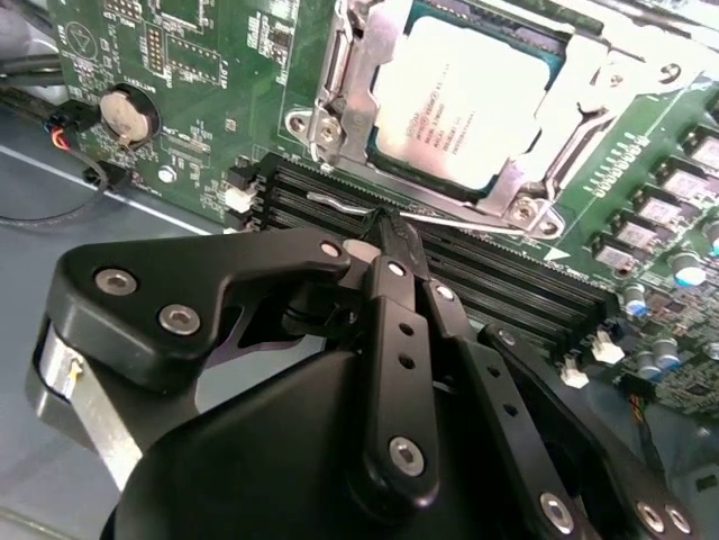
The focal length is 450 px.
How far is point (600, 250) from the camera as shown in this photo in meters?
0.149

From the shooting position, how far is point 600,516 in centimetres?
8.3

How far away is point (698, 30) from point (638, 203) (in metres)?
0.048

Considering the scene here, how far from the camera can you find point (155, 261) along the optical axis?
3.24 inches

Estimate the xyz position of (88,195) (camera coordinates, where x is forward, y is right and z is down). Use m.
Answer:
(0.197, -0.120, -0.032)

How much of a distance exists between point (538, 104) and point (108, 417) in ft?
0.410

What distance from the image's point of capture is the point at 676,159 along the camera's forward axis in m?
0.128

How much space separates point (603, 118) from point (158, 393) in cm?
12.9

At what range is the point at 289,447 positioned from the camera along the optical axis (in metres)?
0.066

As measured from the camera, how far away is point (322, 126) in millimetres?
147

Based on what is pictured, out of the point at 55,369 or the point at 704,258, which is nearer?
the point at 55,369

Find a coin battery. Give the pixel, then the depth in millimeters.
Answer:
(125, 113), 168 millimeters

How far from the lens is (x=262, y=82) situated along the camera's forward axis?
150 mm

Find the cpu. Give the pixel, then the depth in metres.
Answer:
(461, 95), 0.127 metres

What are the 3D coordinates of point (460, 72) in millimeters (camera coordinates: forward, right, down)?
(123, 28, -54)

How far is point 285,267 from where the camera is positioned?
0.332ft

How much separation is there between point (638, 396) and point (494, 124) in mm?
139

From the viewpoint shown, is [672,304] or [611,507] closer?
[611,507]

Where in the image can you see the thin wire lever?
(338, 205)

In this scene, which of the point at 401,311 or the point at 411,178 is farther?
the point at 411,178
